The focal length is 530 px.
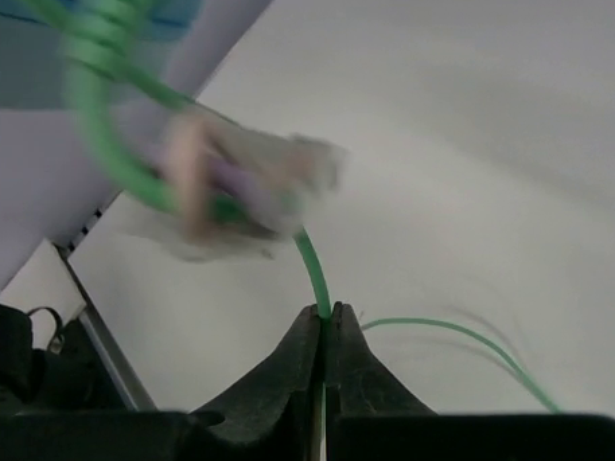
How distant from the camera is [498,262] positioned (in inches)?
14.43

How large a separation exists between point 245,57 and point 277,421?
682mm

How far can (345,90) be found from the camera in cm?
55.3

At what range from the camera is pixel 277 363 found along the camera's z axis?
0.326 ft

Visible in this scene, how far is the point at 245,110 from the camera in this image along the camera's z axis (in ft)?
2.10

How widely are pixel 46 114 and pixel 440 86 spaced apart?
511 millimetres

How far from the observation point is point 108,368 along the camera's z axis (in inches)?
22.09

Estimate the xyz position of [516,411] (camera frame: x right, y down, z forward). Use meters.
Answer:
(0.128, 0.112, 0.314)

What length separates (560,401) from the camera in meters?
0.30

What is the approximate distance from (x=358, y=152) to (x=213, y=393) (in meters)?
0.25

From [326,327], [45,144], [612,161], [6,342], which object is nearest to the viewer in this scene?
[326,327]

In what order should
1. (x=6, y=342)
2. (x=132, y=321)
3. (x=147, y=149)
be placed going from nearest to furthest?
(x=6, y=342) → (x=132, y=321) → (x=147, y=149)

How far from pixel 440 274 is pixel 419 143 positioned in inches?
5.15

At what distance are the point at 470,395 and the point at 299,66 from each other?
16.79 inches

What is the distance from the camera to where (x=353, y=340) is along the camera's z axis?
0.11 m

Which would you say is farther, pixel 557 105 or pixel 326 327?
pixel 557 105

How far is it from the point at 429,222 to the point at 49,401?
15.58 inches

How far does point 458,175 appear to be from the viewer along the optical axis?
42.1 centimetres

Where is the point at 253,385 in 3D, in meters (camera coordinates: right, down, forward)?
(-0.009, 0.026, 0.089)

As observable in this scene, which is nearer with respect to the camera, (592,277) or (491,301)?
(592,277)

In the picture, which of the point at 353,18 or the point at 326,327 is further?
the point at 353,18

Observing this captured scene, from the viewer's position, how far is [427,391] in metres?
0.35

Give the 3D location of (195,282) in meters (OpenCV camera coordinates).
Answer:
(-0.112, 0.053, 0.546)
